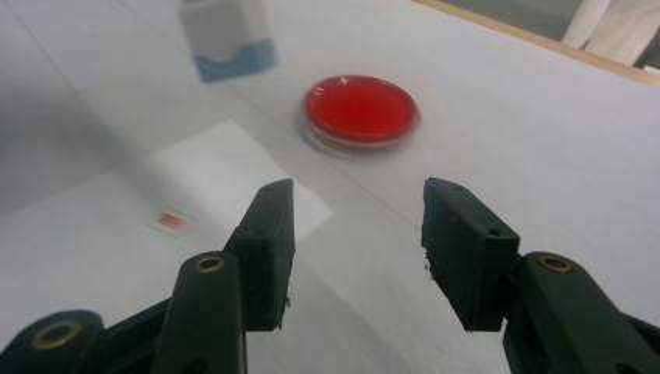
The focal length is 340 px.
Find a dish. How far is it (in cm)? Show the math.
Pixel: (360, 109)
Opposite edges: (305, 97), (415, 124)
Span in the image = sqrt((415 - 305)^2 + (124 - 97)^2) = 113 px
Real span ≈ 7.4 cm
Depth = focal length * real span / span in the image = 340 * 7.4 / 113 = 22.3 cm
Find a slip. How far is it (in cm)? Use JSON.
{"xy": [172, 220], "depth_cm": 16.8}
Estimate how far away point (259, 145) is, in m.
0.212
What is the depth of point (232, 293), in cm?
6.0
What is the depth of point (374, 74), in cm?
28.6
